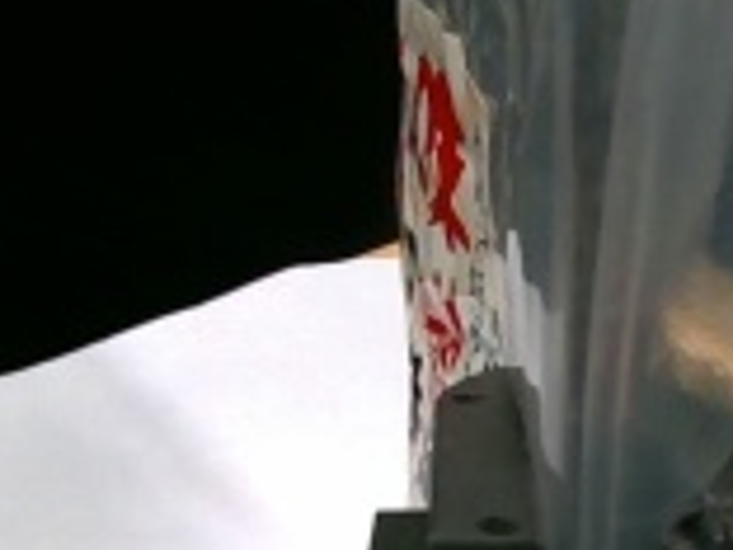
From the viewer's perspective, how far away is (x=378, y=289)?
0.718 meters

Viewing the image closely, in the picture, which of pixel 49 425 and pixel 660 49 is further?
pixel 49 425

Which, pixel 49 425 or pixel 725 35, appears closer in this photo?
pixel 725 35

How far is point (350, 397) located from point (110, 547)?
0.162 metres

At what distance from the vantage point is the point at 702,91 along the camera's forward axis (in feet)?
0.215

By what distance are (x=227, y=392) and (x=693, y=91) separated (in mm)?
571

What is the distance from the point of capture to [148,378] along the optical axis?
2.120 feet

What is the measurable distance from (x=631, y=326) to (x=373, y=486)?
1.529 ft

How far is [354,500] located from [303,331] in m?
0.181

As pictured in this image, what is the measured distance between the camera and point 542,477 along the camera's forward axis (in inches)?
3.27

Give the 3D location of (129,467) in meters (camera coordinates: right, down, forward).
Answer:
(-0.127, 0.106, 0.568)

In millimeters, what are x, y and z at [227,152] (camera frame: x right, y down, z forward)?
(-176, -157, 1397)

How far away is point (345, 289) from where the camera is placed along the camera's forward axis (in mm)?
722

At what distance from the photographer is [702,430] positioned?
76mm

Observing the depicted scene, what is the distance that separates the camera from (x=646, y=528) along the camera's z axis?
78mm

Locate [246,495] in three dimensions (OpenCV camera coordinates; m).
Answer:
(-0.061, 0.116, 0.535)

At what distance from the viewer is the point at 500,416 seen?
0.104 metres

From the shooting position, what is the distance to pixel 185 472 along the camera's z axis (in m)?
0.559
